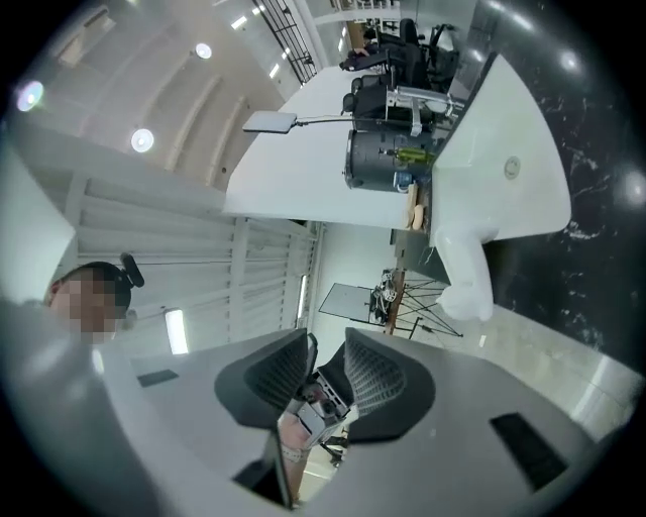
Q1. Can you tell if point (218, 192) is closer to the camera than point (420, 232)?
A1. no

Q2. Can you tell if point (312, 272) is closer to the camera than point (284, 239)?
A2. no

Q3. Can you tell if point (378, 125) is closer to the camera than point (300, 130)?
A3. yes

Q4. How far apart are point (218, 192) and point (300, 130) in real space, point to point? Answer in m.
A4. roughly 1.62 m

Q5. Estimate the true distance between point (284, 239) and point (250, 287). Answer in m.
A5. roughly 1.39 m

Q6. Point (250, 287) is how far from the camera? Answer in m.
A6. roughly 2.64 m

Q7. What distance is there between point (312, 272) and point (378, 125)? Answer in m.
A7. roughly 4.43 m

